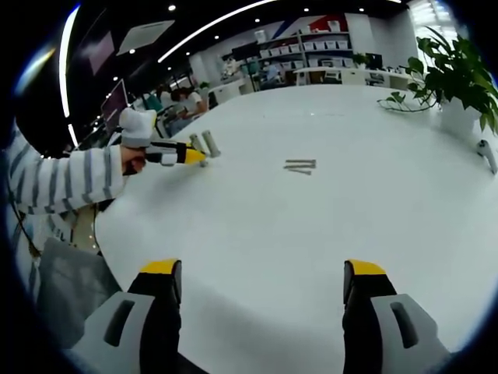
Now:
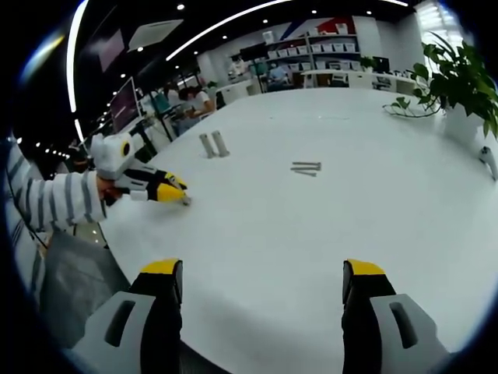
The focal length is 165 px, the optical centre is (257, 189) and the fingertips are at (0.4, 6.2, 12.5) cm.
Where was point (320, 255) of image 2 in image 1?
[319, 258]
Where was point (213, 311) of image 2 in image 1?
[213, 312]
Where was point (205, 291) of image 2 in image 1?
[204, 291]
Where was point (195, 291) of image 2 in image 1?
[194, 293]
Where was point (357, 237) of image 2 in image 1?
[357, 236]
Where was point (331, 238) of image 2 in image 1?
[329, 238]
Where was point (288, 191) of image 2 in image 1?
[283, 190]
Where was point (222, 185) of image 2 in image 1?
[215, 186]
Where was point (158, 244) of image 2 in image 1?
[153, 246]
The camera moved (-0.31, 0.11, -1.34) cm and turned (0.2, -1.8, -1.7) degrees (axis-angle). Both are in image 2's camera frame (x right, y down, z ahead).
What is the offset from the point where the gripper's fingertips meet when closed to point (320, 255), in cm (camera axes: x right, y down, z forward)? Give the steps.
Match in image 1: (319, 258)
Lens distortion: too large to triangulate
Estimated depth: about 15.9 cm
Right of the camera: about 6.9 cm
Down from the camera: about 7.1 cm
From the fingertips = (right, down, depth) - fingertips = (6.9, 7.1, 15.9) - (0.4, 6.2, 12.5) = (6.5, 0.9, 3.4) cm
Is that point where the fingertips would close? no
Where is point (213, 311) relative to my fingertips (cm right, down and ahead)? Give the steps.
Match in image 1: (213, 312)
Lens distortion: too large to triangulate
Estimated depth: about 13.8 cm
Right of the camera: about -4.7 cm
Down from the camera: about 13.1 cm
From the fingertips = (right, down, depth) - fingertips = (-4.7, 13.1, 13.8) - (0.4, 6.2, 12.5) = (-5.1, 6.9, 1.3) cm
Is that point where the fingertips would close? no
